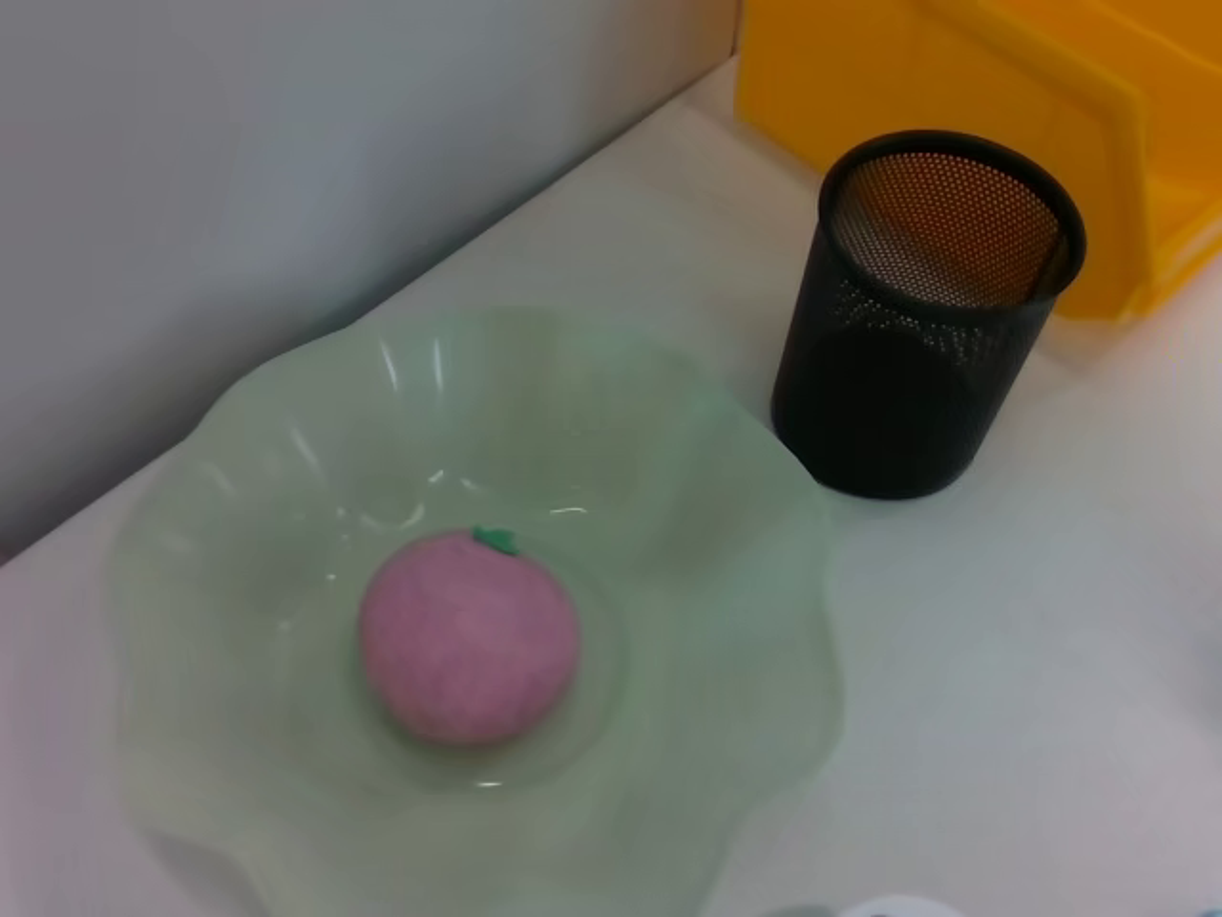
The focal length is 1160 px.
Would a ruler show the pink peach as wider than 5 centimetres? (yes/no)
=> Yes
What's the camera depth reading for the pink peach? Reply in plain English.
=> Looks like 33.4 centimetres.
